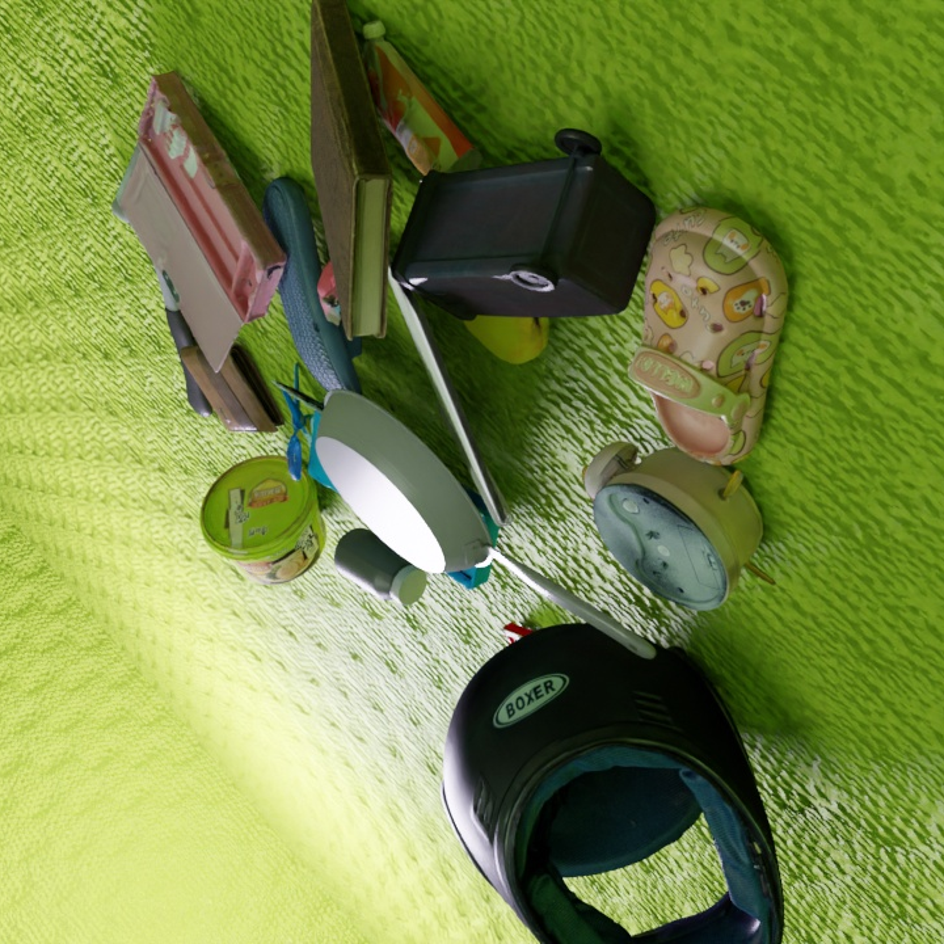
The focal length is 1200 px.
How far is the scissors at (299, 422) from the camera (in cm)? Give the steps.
Opposite edges: (296, 362), (312, 478)
True size across the line of sight: about 12.4 cm
Apparent size = sqrt((312 - 296)^2 + (478 - 362)^2) = 117 px
Distance = focal length * true size / apparent size = 1200 * 12.4 / 117 = 127.2 cm
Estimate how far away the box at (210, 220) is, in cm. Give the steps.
Opposite edges: (164, 73), (219, 369)
True size across the line of sight: about 28.5 cm
Apparent size = sqrt((219 - 164)^2 + (369 - 73)^2) = 301 px
Distance = focal length * true size / apparent size = 1200 * 28.5 / 301 = 113.6 cm
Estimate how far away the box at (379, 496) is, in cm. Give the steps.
Opposite edges: (277, 385), (489, 556)
True size across the line of sight: about 26.5 cm
Apparent size = sqrt((489 - 277)^2 + (556 - 385)^2) = 272 px
Distance = focal length * true size / apparent size = 1200 * 26.5 / 272 = 116.9 cm
